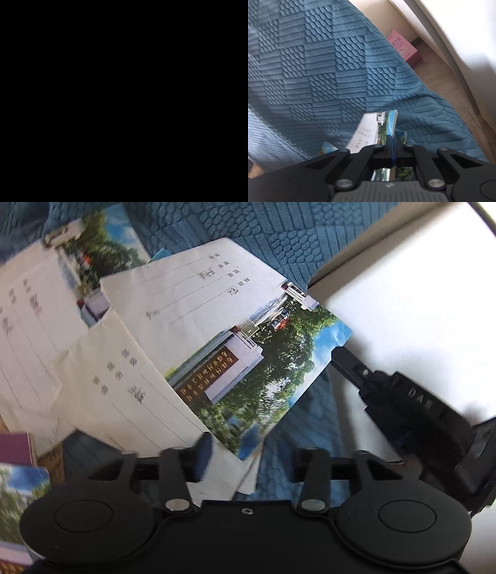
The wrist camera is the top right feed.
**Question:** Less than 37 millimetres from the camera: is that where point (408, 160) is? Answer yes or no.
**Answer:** No

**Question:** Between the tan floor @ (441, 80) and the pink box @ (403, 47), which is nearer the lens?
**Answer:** The tan floor

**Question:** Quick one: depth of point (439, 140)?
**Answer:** 18.4 centimetres

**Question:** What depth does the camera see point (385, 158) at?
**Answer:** 9.0 centimetres

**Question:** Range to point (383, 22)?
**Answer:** 112.6 centimetres

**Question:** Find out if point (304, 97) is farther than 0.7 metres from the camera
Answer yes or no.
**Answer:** No

